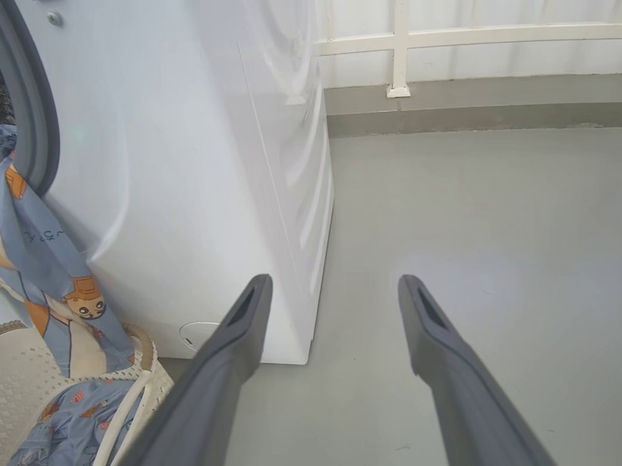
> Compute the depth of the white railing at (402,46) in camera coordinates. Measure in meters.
0.818m.
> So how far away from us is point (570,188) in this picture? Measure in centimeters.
65.0cm.
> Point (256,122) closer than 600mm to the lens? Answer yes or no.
Yes.
